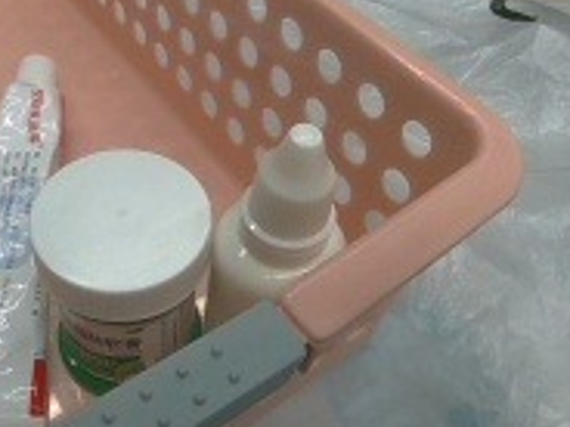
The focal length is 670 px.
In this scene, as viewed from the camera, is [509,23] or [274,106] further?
[509,23]

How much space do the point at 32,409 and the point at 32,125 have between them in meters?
0.090

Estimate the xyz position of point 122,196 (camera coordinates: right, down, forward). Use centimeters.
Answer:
(-3.7, -0.4, 14.8)

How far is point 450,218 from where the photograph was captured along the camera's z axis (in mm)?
123

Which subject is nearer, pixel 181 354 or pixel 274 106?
pixel 181 354

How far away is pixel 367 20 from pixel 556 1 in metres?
0.205

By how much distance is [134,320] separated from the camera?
0.143 meters

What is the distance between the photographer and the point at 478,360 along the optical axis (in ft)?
0.654

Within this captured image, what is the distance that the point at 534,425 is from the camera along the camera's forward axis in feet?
0.624

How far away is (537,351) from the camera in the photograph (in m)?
0.205

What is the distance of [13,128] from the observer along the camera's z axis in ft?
0.671

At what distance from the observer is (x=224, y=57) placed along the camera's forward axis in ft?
0.659

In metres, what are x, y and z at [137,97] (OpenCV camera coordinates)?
(-0.055, -0.043, 0.244)

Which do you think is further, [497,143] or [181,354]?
[497,143]

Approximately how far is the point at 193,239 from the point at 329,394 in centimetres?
6.7

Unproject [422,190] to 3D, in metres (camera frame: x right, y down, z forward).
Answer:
(0.031, -0.006, 0.160)

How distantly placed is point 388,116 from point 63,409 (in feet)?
0.363

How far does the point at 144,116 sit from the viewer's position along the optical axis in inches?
9.39

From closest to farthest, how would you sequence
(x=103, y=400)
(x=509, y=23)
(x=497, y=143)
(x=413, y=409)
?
(x=103, y=400), (x=497, y=143), (x=413, y=409), (x=509, y=23)

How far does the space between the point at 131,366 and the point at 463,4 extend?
0.761ft

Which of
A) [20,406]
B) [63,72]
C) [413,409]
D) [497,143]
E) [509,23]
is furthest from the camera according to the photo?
[509,23]

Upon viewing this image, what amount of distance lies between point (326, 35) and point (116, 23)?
0.117 meters

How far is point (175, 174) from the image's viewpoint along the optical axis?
154 mm
